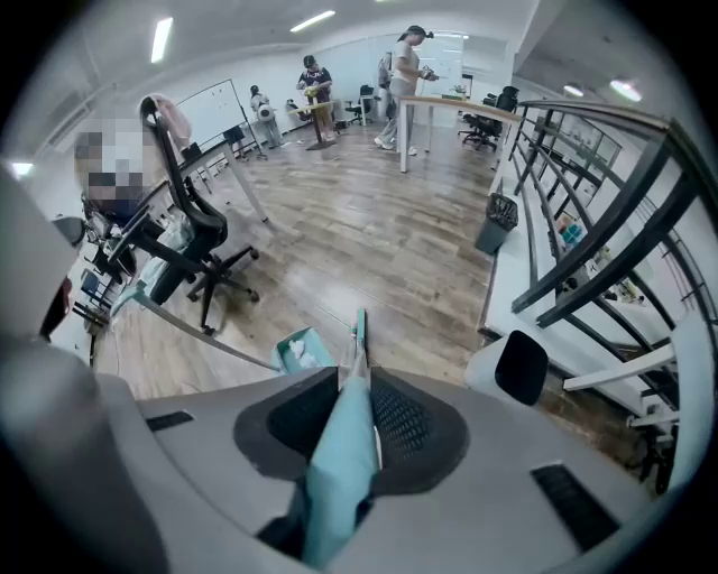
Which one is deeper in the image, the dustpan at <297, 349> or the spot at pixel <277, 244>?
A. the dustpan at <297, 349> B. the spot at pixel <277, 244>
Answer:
B
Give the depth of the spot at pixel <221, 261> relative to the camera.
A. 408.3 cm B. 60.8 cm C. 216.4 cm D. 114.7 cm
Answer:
D
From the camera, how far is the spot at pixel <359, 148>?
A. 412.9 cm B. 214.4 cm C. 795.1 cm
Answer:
B
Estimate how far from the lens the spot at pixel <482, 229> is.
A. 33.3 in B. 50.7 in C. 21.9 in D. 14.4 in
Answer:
A
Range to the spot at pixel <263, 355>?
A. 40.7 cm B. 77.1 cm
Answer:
B
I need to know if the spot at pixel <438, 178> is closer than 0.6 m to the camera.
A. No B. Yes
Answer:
A
